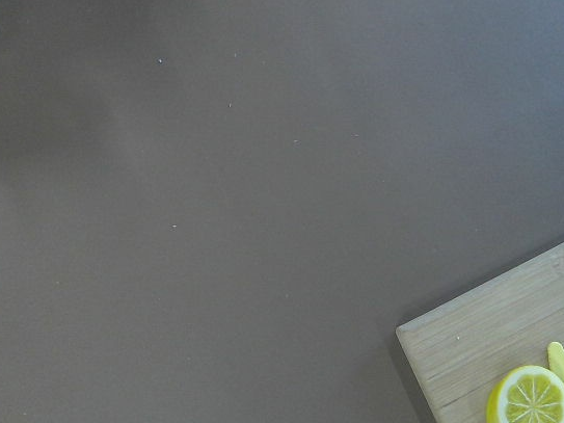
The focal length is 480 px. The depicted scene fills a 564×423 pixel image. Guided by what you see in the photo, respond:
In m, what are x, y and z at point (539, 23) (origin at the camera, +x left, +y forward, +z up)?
(-0.232, 0.422, 0.169)

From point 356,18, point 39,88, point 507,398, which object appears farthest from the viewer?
point 356,18

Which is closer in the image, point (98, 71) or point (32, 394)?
point (32, 394)

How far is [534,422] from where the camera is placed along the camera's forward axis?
0.346m

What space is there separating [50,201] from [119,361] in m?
0.130

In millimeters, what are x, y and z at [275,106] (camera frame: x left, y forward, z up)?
(5, 392, 85)

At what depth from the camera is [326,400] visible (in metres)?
0.368

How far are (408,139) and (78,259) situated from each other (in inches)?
10.84

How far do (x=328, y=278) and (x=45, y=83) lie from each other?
0.874 ft

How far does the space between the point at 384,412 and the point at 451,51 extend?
30.3cm

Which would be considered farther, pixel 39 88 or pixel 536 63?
pixel 536 63

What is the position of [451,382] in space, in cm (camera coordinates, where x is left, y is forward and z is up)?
(-12.7, 36.1, -12.9)

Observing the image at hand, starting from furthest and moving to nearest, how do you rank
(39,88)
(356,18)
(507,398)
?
(356,18) > (39,88) > (507,398)

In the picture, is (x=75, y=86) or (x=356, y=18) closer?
(x=75, y=86)

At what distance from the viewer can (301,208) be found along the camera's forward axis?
0.384m

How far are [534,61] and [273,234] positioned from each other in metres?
0.278

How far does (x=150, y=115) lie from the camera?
0.382 meters

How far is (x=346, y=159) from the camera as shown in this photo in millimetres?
392

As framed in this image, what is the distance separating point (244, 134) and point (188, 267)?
4.45 inches

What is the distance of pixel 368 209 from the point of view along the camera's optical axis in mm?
388

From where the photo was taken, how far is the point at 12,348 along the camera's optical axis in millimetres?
354

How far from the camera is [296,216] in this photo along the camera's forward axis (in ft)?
1.256

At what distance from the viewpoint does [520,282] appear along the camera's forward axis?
14.79 inches
